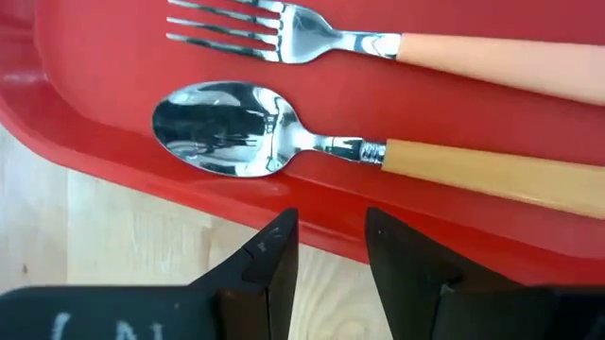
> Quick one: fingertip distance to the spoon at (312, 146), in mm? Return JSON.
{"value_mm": 44}
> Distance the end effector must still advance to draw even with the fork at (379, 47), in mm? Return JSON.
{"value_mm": 38}
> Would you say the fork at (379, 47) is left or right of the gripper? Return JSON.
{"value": "right"}
